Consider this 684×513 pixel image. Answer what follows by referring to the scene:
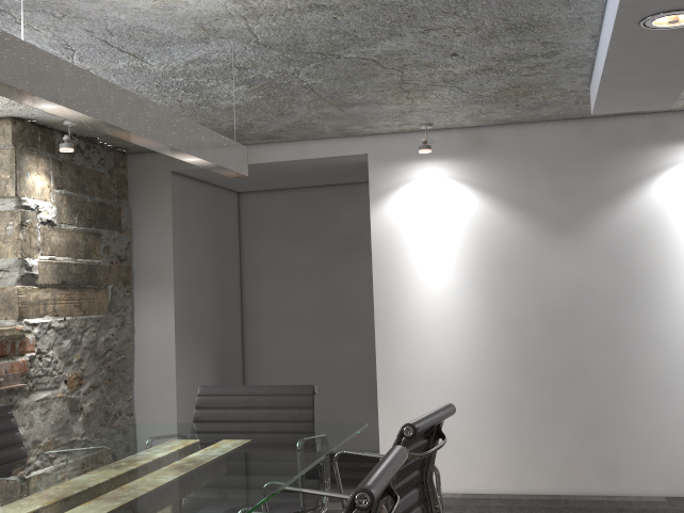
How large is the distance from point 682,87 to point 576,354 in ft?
6.14

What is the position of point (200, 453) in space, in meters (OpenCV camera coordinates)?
(-0.42, 0.59, 2.84)

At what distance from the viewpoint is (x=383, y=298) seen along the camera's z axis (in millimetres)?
5727

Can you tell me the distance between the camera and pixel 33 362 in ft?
15.9

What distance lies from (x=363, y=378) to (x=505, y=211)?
2086 millimetres

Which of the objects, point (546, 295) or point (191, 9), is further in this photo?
point (546, 295)

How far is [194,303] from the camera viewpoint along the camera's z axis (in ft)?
20.9

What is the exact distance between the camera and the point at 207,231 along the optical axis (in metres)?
6.66

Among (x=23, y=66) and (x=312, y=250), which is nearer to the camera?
(x=23, y=66)

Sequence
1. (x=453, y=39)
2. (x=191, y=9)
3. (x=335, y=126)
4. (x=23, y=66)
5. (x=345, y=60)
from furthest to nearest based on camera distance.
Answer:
(x=335, y=126) → (x=345, y=60) → (x=453, y=39) → (x=191, y=9) → (x=23, y=66)

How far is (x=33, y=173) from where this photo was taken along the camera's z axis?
4.92 m

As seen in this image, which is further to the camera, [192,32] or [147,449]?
[192,32]

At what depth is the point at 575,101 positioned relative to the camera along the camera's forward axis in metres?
5.03

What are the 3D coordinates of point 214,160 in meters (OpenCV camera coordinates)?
(-0.43, -0.33, 3.18)

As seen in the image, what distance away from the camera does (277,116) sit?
5.10m

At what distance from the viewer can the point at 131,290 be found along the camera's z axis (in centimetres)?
608

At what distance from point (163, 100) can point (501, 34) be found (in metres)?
1.76

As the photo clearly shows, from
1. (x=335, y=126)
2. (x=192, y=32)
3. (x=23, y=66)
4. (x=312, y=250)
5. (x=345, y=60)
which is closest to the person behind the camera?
(x=23, y=66)

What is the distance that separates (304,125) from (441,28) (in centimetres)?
196

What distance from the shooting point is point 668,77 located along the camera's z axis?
154 inches

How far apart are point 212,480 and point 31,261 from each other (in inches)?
111

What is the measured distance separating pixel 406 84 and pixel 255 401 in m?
1.72

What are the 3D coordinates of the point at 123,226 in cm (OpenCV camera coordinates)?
(-139, -19, 595)
